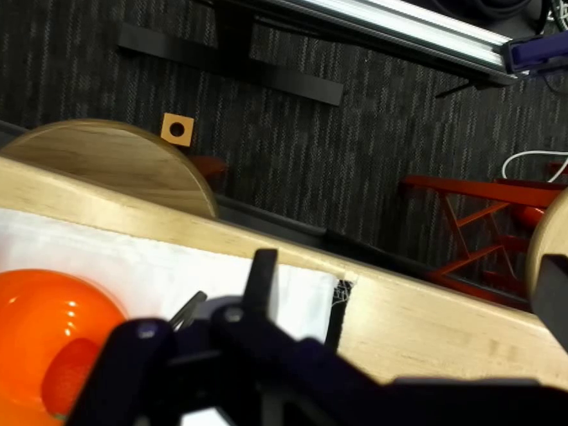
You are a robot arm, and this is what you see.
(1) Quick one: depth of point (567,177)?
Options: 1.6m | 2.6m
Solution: 1.6m
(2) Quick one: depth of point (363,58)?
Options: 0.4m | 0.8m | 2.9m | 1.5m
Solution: 1.5m
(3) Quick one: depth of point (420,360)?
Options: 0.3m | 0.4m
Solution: 0.4m
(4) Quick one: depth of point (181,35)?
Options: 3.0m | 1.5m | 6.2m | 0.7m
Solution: 1.5m
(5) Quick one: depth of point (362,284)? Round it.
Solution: 0.4m
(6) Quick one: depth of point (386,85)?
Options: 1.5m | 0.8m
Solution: 1.5m
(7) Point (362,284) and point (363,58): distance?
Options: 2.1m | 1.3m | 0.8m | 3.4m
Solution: 1.3m
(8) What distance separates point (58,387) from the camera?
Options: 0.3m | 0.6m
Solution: 0.3m
